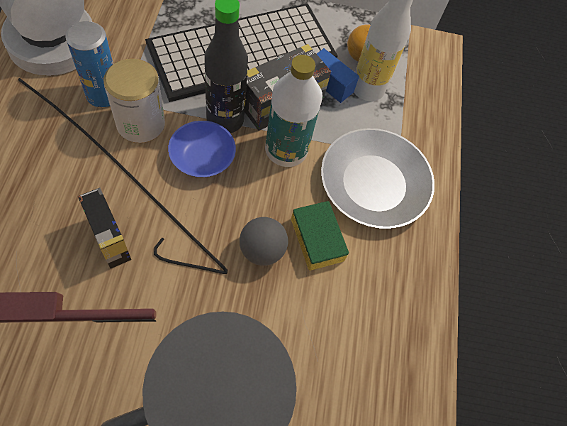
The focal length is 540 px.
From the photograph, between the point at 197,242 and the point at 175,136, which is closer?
the point at 197,242

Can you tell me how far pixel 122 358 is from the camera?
26.86 inches

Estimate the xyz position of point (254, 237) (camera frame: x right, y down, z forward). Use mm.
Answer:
(-38, 32, 708)

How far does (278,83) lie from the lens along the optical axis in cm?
72.2

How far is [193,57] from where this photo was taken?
0.895 metres

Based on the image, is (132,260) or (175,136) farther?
(175,136)

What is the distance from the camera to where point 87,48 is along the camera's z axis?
732mm

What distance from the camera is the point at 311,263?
0.738 metres

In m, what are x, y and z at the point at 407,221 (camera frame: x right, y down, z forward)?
(0.182, 0.012, 0.788)

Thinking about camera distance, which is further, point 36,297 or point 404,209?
point 404,209

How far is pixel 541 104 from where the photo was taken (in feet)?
6.342

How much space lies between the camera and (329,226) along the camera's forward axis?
2.499 ft

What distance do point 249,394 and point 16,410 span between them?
0.485 m

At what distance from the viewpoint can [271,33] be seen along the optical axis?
36.71 inches

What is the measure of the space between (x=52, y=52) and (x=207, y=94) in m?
0.268

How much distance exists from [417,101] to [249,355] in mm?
727

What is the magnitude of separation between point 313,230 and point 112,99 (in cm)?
33.2
